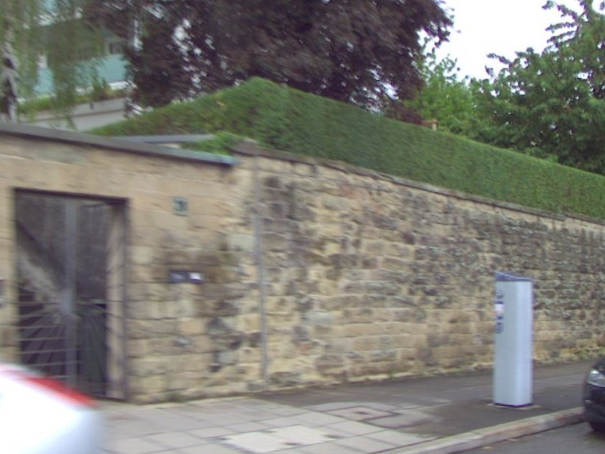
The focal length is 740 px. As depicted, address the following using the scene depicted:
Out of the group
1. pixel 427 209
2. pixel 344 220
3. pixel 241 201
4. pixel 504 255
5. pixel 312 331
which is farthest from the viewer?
pixel 504 255

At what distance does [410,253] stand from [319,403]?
13.6 feet

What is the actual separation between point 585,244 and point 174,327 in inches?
471

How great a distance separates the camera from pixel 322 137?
457 inches

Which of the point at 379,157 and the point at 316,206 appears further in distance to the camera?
the point at 379,157

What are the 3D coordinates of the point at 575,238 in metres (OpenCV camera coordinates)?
(5.95, 0.29, 17.45)

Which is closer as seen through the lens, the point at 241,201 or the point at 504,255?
the point at 241,201

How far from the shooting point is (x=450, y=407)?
9406 mm

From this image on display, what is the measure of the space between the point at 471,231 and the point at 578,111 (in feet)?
30.5

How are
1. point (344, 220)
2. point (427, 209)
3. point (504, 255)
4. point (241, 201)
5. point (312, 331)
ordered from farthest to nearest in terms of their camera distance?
point (504, 255), point (427, 209), point (344, 220), point (312, 331), point (241, 201)

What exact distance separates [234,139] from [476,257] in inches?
245

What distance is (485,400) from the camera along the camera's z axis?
10.0 meters

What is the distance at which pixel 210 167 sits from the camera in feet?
30.9

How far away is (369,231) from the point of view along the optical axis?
11708 millimetres

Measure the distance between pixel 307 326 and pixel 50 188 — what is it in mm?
4315

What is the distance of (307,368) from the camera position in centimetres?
1032

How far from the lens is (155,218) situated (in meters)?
8.63

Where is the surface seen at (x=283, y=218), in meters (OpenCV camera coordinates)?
(-0.27, -0.11, 10.34)

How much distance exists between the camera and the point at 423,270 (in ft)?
41.8

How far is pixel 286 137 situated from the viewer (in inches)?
433

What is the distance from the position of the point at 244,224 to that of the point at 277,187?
815 millimetres

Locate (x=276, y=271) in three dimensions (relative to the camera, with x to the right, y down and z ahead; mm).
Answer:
(-361, 582, 10063)

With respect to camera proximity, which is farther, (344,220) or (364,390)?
(344,220)
